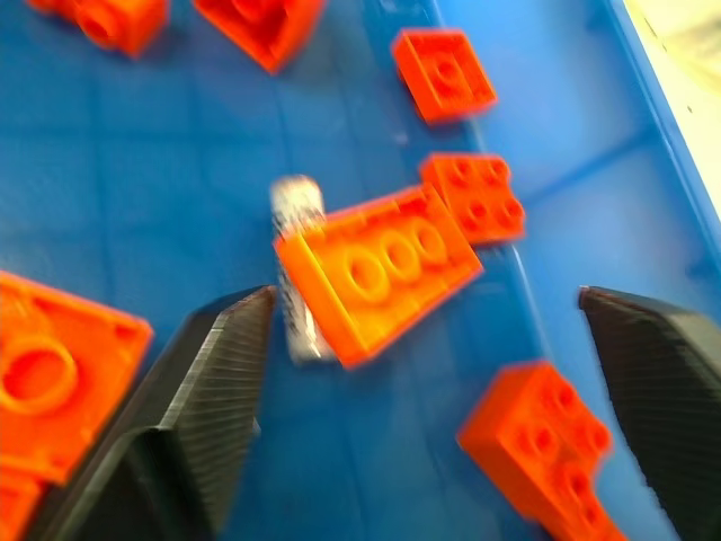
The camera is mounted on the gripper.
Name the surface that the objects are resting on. A blue, tray-like surface.
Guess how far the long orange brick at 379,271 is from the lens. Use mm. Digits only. 108
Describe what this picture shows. Several orange toy bricks lie in view between two dark gripper fingers, with one brick resting upside down across a pale, speckled cylindrical object on a blue surface.
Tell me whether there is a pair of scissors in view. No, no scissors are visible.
